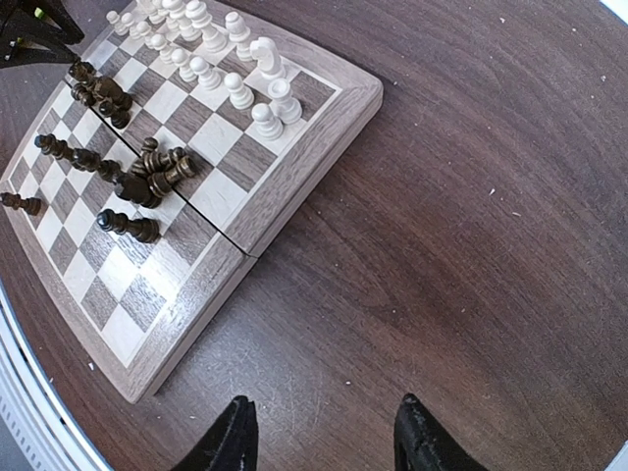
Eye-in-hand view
The board at (294,166) is at a depth of 7.9 in.
The range from the camera to the spot at pixel (305,35) is 9.7 in.
The distance from the camera to the spot at pixel (322,433) comes out to 7.8 in.
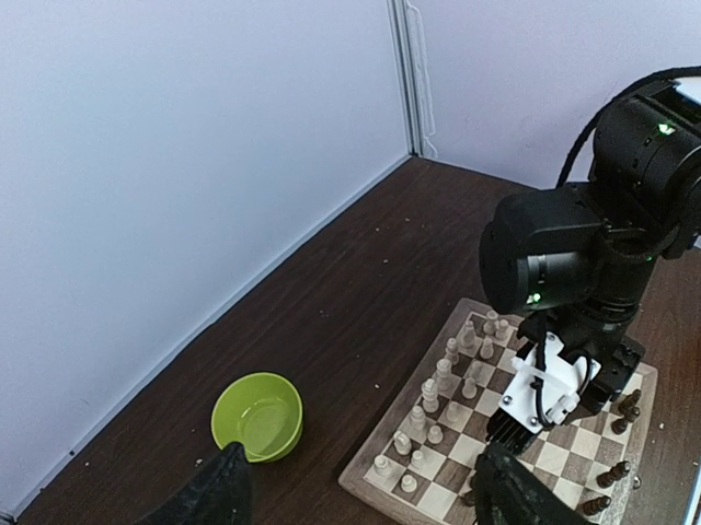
The spot at pixel (255,266) is at a depth of 25.4 in.
The range from the camera to the bowl at (257,416) is 16.7 in.
The distance from the camera to the spot at pixel (555,160) comes out to 26.5 in.
